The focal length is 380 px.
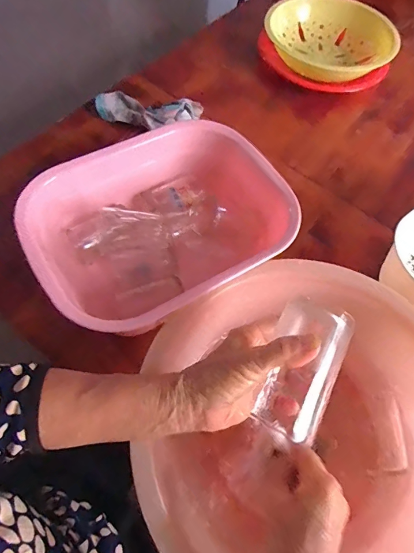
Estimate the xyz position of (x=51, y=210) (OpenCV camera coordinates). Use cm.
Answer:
(-19.8, -8.3, 48.4)

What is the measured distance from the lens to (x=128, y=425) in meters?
0.312

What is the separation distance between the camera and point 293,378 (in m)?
0.345

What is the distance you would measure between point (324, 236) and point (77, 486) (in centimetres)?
52.3

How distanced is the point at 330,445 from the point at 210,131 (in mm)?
418

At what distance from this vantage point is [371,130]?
696 mm

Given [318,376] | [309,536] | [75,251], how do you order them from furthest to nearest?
1. [75,251]
2. [318,376]
3. [309,536]

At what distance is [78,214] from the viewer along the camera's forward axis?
515mm

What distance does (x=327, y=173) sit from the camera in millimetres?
647

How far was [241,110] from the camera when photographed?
28.35 inches

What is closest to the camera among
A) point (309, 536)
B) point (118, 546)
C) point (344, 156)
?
point (309, 536)

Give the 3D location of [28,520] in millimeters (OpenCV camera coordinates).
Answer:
(-143, 195, 304)

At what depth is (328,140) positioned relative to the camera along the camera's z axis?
2.239 feet

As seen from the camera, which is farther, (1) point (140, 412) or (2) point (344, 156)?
(2) point (344, 156)

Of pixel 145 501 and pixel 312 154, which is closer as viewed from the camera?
pixel 145 501

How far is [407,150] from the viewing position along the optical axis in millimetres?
664

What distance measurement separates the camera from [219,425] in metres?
0.309

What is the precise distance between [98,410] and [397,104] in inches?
30.06

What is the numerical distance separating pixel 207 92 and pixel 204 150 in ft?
0.971

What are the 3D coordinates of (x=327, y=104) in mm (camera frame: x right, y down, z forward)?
(231, -331, 732)

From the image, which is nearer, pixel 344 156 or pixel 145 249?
pixel 145 249

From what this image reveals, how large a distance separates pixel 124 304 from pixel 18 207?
16.4 centimetres

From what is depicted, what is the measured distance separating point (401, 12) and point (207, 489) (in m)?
1.143
